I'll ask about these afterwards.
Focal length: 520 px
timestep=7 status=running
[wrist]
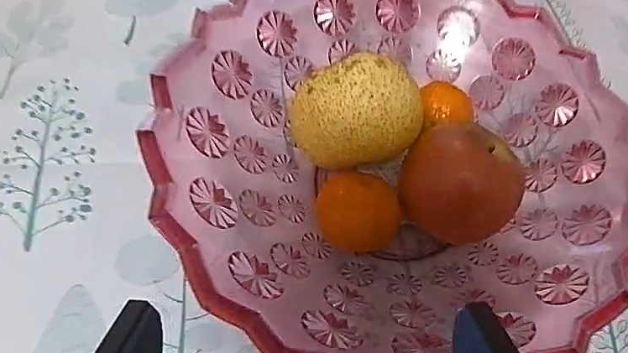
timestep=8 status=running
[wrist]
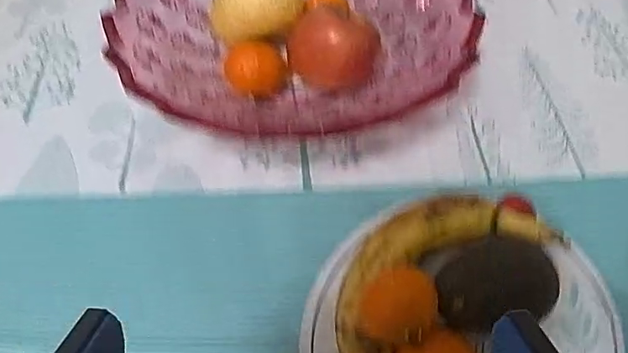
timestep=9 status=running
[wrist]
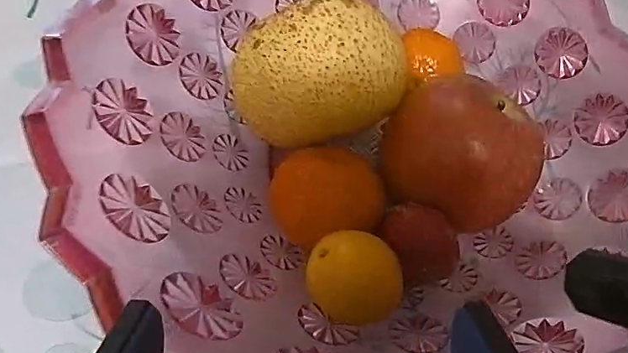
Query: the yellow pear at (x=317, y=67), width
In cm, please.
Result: approx. 7.2 centimetres
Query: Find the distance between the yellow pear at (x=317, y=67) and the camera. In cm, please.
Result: approx. 18.9 centimetres
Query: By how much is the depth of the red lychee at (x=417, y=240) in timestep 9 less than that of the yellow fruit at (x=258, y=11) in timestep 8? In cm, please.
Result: 17.9 centimetres
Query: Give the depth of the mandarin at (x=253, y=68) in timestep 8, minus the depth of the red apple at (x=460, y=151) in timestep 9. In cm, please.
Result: 16.8 centimetres
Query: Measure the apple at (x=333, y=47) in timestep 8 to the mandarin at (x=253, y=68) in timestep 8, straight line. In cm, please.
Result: approx. 5.8 centimetres
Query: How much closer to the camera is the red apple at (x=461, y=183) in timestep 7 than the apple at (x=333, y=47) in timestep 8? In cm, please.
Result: 9.8 centimetres
